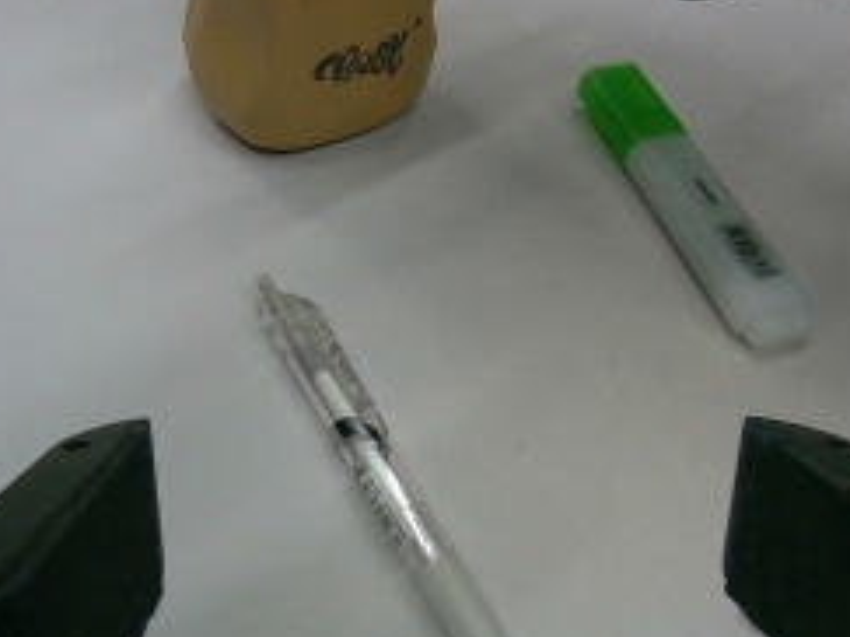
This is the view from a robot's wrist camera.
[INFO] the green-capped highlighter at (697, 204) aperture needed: 23 mm.
